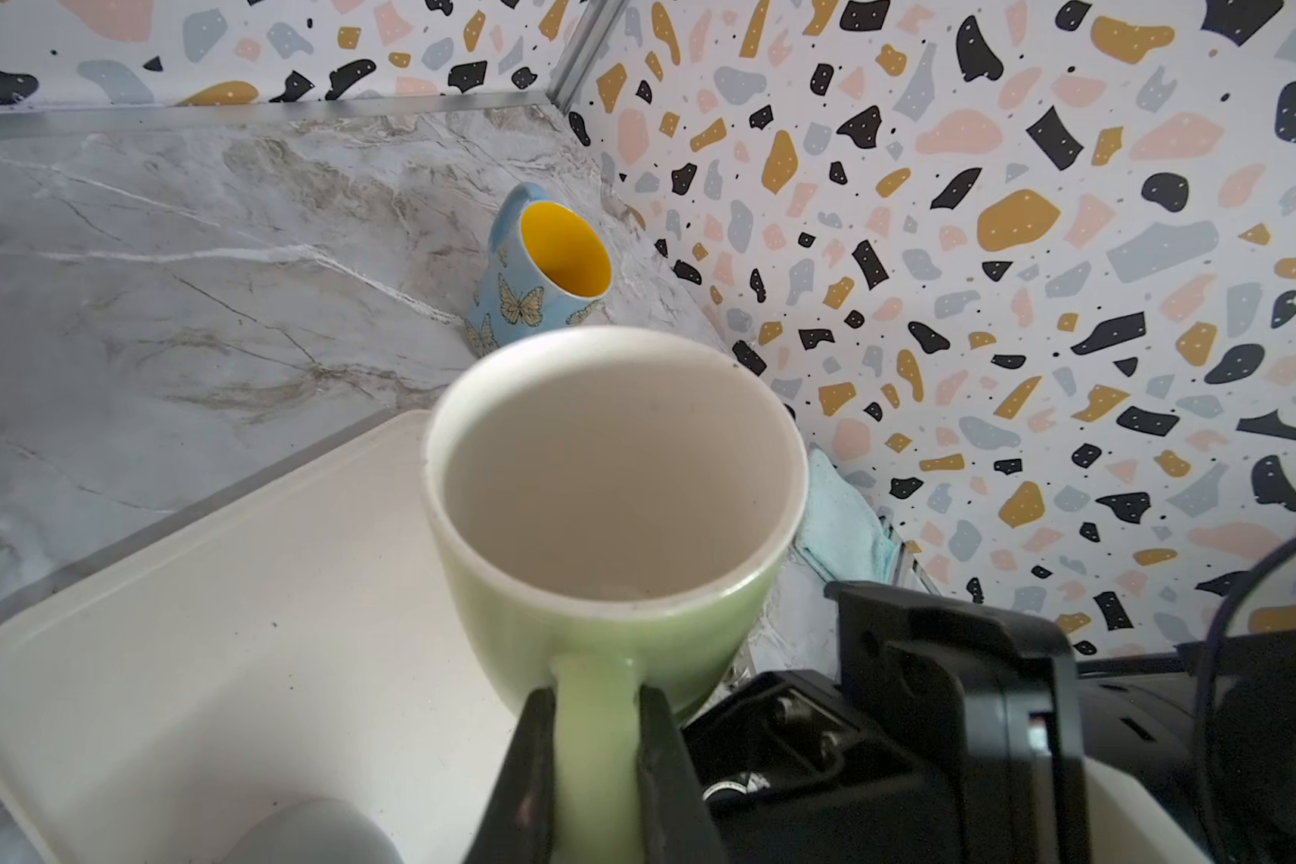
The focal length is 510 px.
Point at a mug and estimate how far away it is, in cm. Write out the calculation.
Location: (545, 232)
Edges: (488, 264), (599, 298)
Size in pixels = √((599 - 488)² + (298 - 264)²) = 116 px
True size ≈ 8.8 cm
Depth = focal length · true size / size in pixels = 510 · 8.8 / 116 = 38.7 cm
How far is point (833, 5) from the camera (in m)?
0.54
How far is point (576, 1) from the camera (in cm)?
60.8
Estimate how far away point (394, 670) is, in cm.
31.1
